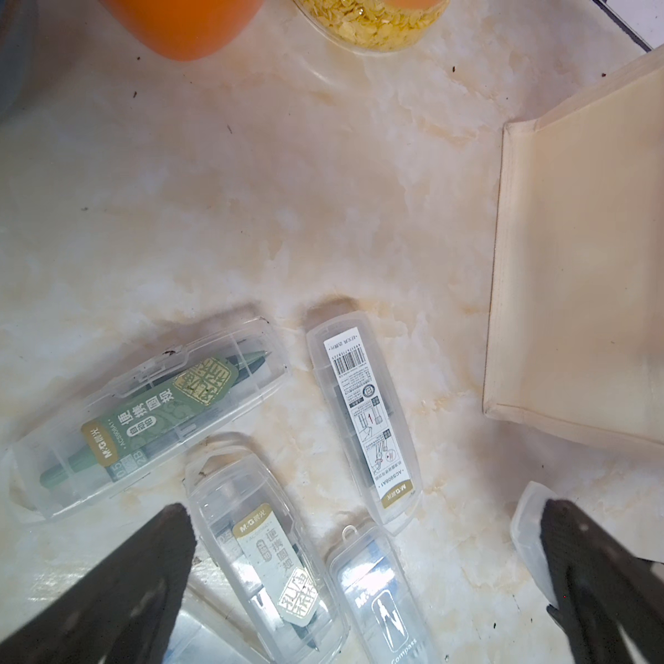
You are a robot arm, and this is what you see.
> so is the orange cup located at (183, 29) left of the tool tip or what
Yep.
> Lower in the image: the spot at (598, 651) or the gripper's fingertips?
The spot at (598, 651).
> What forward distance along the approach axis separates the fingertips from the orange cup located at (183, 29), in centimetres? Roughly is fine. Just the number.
17
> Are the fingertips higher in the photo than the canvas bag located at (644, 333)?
Nope.
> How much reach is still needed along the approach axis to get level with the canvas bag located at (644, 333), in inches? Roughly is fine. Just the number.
5
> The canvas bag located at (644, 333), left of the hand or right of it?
right
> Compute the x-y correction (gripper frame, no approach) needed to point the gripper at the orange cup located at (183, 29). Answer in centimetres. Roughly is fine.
left by 9 / up by 13
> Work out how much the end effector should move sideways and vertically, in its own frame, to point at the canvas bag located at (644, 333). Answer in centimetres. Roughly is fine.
right by 17 / down by 2
